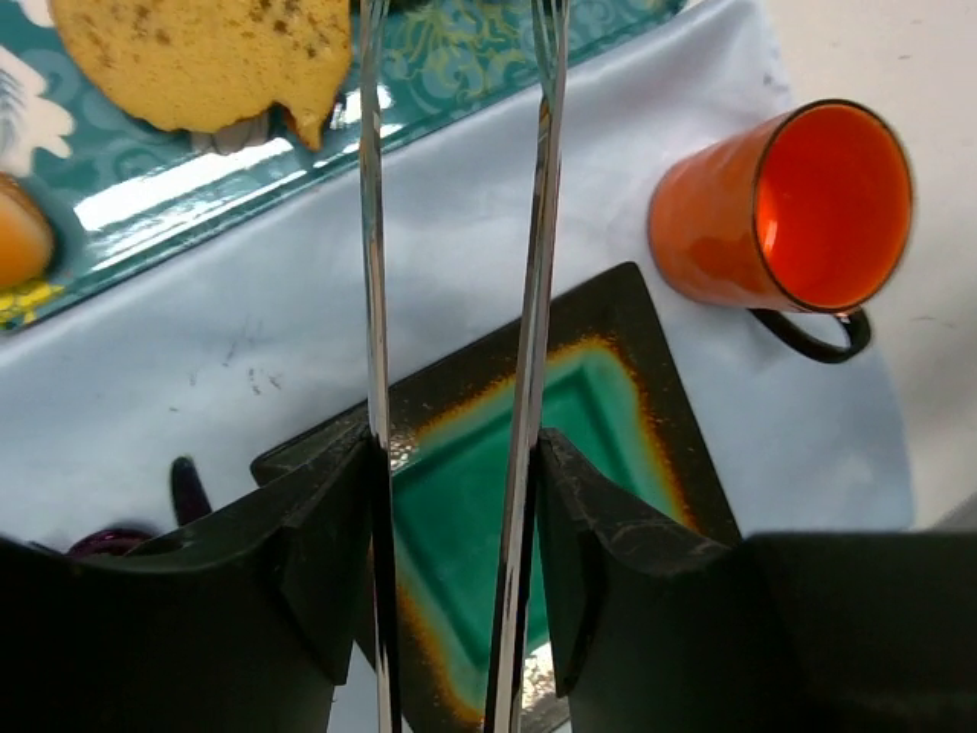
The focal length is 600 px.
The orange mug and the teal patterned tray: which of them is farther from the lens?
The orange mug
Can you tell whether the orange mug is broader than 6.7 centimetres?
Yes
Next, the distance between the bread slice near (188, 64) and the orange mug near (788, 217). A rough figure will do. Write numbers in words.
Twenty-nine centimetres
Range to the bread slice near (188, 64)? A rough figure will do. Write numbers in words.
Twenty-two centimetres
